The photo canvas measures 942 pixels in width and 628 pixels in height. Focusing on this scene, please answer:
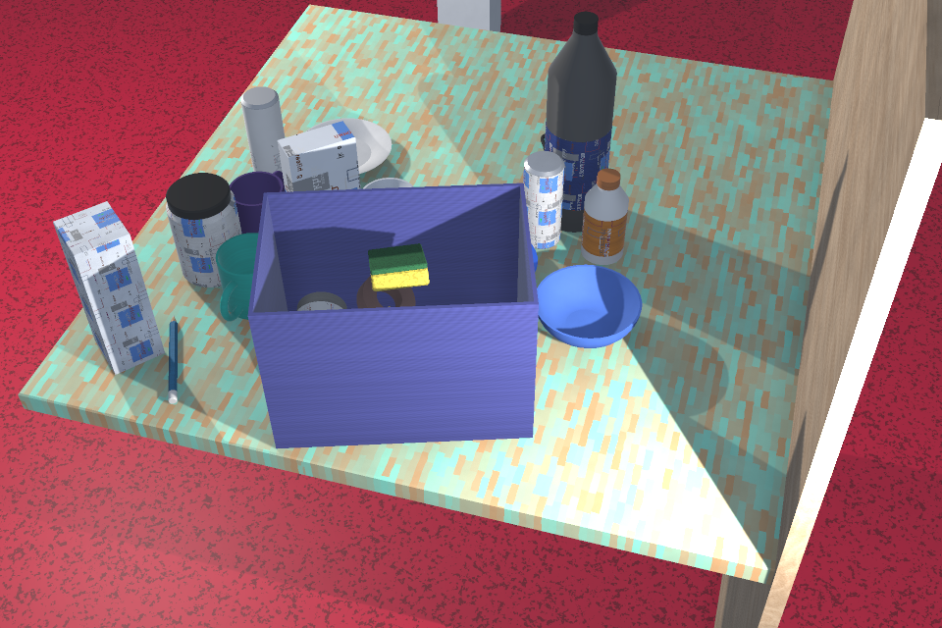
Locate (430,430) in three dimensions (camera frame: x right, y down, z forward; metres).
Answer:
(-0.047, 0.134, 1.321)

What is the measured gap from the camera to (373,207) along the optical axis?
1334 millimetres

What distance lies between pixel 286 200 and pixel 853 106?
27.17 inches

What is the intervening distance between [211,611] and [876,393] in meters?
1.52

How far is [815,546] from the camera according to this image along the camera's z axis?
230.3cm

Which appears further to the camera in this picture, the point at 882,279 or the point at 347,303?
the point at 347,303

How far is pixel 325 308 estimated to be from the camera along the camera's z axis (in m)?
1.34

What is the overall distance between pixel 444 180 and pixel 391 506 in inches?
36.66

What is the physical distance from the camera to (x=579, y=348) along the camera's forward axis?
1.44 metres

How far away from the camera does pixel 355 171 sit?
148.4cm

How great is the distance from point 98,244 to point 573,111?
23.67 inches

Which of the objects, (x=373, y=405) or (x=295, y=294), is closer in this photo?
(x=373, y=405)

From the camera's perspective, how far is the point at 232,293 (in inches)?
57.31

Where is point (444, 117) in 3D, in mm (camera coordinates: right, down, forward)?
(-42, -308, 1791)

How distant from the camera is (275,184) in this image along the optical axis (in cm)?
155.4

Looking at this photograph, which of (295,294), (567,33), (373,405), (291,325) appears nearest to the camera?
(291,325)

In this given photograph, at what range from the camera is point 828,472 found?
3.492 ft

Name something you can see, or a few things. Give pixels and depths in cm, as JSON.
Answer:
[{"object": "can", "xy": [544, 197], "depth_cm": 150.1}, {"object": "pencil", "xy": [173, 361], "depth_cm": 141.8}]
